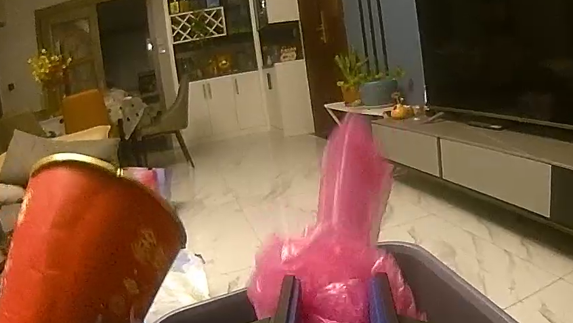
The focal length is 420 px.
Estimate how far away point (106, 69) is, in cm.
435.3
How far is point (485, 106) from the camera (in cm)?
187.1
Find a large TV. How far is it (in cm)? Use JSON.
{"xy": [543, 17], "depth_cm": 140.5}
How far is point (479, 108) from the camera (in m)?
1.924
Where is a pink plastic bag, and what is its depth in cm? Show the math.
Location: (336, 257)
Edges: (251, 276), (383, 251)
Apparent size = sqrt((383 - 251)^2 + (276 - 251)^2) = 134 px
Physical size: about 4.3 cm
Distance = focal length * physical size / apparent size = 420 * 4.3 / 134 = 13.5 cm
